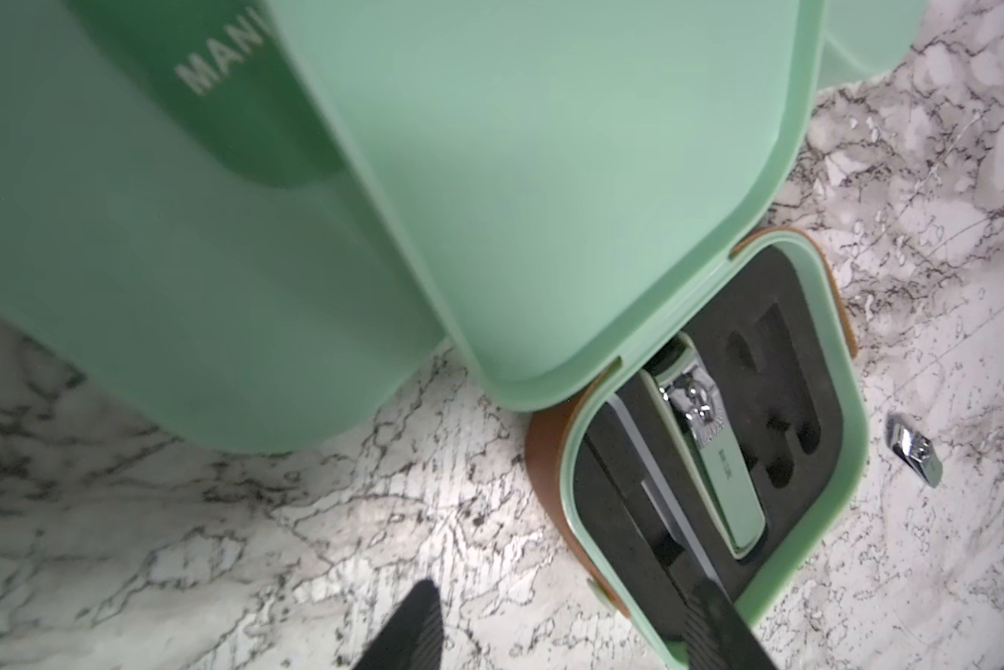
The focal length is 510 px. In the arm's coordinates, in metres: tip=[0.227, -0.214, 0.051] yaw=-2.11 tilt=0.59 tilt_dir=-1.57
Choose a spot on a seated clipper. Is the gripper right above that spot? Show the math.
Seated clipper: at (717, 461)
Where the gripper would land: (473, 502)
Error right in the image ≈ 0.070 m
Error up in the image ≈ 0.001 m
Image right, in the arm's axes = (cos(yaw), sin(yaw)) = (cos(-2.11), sin(-2.11)) = (-0.513, -0.858)
Image up, in the arm's axes = (-sin(yaw), cos(yaw)) = (0.858, -0.513)
Move = error right · image right + error up · image up = 0.070 · (-0.513, -0.858) + 0.001 · (0.858, -0.513) = (-0.035, -0.061) m
Goal = tip + move = (0.227, -0.214) + (-0.035, -0.061) = (0.192, -0.275) m
Length of the move = √((-0.035)² + (-0.061)²) = 0.070 m
Lined up (within 0.02 m)? 0.070 ≥ 0.02, so no
